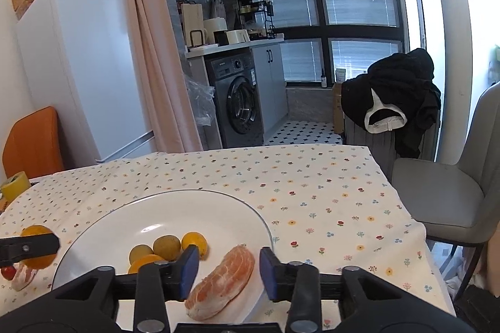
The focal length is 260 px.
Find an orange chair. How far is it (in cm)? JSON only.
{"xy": [34, 144], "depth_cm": 96.8}
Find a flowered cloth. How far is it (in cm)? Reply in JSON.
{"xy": [326, 196], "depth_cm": 29.8}
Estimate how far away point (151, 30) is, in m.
1.014
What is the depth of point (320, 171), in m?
0.350
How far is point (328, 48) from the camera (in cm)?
215.1
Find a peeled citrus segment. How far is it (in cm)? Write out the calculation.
Location: (224, 282)
Opposite edges: (209, 273), (234, 297)
Size in the image = sqrt((234 - 209)^2 + (297 - 273)^2) = 35 px
Actual size: about 2.6 cm
Distance = focal length * actual size / size in the image = 260 * 2.6 / 35 = 19.3 cm
